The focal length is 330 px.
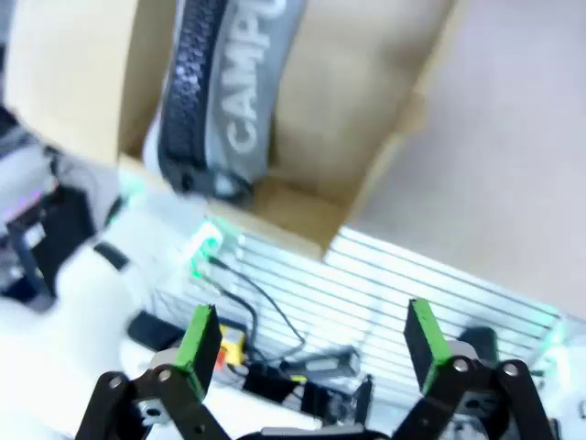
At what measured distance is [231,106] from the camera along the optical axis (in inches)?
8.67

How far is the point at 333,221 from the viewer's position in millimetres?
263

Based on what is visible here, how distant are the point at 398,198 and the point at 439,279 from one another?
26.5 centimetres

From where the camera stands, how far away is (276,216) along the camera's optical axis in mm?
251

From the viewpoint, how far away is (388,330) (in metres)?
0.565

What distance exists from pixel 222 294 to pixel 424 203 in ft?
1.411

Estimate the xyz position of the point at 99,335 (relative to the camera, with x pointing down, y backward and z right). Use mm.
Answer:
(123, -317, -217)

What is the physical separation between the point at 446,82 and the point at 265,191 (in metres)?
0.174

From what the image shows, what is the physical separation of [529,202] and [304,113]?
214 mm

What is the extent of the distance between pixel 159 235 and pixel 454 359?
428mm

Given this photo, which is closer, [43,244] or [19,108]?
[19,108]

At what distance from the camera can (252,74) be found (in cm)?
22.3

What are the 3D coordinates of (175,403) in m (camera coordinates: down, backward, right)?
(0.051, -0.082, -0.034)

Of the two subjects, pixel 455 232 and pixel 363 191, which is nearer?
pixel 363 191

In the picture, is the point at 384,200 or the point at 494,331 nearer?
the point at 384,200

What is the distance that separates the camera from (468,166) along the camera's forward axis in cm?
24.7

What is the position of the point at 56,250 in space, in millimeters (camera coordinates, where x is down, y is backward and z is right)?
(135, -1546, -1332)

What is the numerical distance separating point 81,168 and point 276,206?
1849 millimetres

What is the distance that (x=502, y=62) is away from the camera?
0.195 m

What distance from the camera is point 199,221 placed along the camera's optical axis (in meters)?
0.511

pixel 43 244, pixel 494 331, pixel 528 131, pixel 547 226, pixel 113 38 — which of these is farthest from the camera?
pixel 43 244

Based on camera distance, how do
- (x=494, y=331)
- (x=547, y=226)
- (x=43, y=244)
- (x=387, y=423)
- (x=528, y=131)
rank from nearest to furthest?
(x=528, y=131)
(x=547, y=226)
(x=494, y=331)
(x=387, y=423)
(x=43, y=244)

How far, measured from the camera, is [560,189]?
0.226 meters
